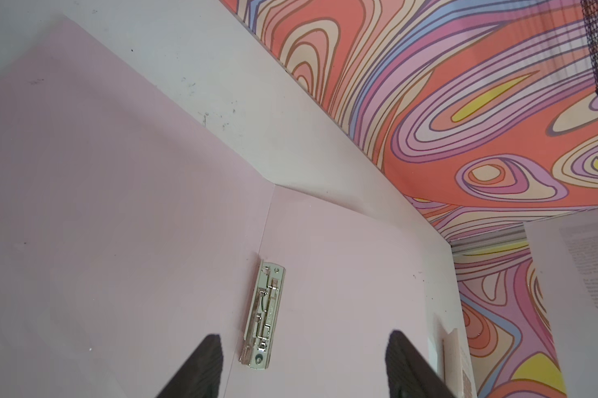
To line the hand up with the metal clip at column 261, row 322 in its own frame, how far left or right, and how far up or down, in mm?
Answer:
40 left, 157 down
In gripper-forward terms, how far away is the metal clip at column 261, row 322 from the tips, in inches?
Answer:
5.7
